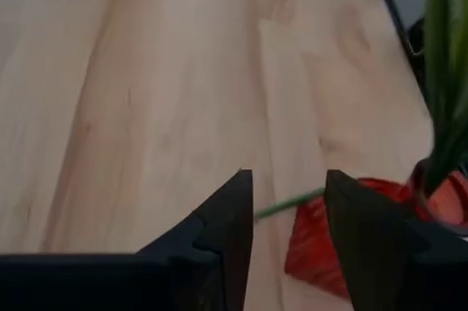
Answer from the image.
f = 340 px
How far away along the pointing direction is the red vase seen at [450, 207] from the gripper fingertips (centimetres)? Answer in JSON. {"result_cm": 2}
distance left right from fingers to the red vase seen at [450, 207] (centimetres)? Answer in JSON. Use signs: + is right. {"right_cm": 7}
